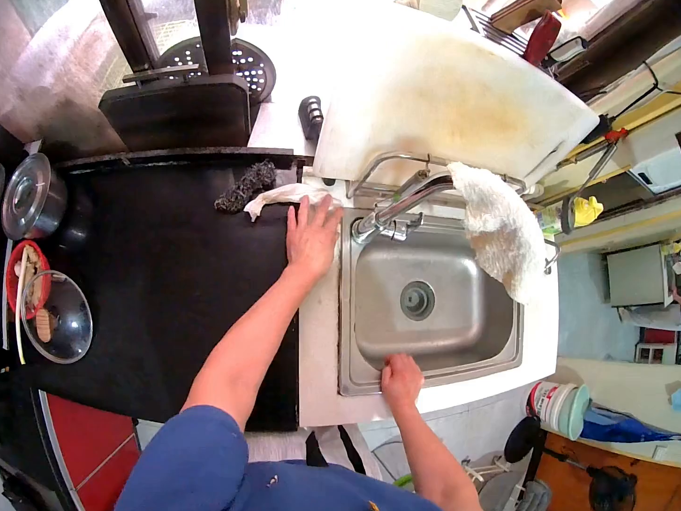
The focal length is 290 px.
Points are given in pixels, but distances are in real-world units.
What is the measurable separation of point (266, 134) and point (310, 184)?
0.482ft

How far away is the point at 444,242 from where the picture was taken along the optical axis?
80.1 cm

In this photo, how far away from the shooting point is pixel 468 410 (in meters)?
1.380

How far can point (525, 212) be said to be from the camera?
9.98 inches

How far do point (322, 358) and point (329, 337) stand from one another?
0.043 m

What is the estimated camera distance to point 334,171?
0.500 metres

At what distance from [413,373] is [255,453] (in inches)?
13.72

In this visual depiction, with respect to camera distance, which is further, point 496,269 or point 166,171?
point 166,171

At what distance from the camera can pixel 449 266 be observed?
31.73 inches

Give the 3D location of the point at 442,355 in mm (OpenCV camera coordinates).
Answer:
(289, 278, 740)

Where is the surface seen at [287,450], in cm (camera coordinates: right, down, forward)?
(-9.6, 37.0, 45.2)

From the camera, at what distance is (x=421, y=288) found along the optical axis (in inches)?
31.21

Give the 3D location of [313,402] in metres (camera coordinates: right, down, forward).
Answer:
(-0.051, 0.287, 0.512)

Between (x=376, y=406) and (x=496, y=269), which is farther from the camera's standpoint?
(x=376, y=406)

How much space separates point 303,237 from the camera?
0.503 meters

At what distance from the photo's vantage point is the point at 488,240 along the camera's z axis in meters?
0.317

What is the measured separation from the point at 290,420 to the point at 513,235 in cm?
55.7

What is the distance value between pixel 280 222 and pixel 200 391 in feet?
1.210

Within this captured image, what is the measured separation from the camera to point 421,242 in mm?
791

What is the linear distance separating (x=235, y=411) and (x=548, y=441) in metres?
2.606
